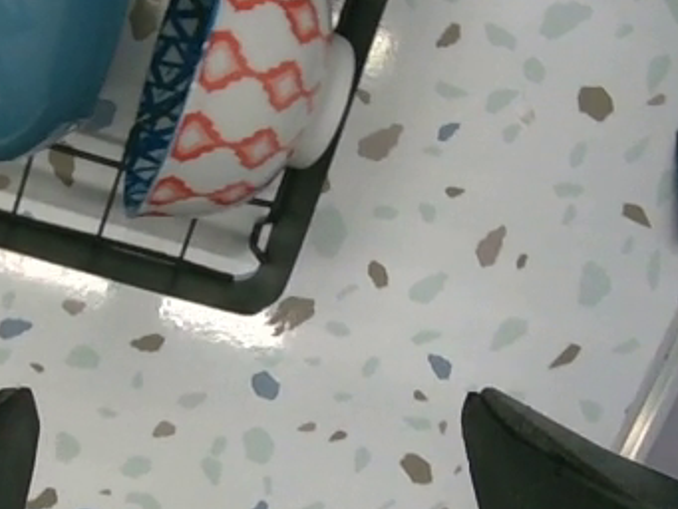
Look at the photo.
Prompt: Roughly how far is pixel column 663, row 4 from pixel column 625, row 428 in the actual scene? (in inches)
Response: 8.3 inches

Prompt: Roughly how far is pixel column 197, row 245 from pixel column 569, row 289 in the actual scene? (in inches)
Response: 7.2 inches

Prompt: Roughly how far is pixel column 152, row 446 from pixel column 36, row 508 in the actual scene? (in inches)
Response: 2.5 inches

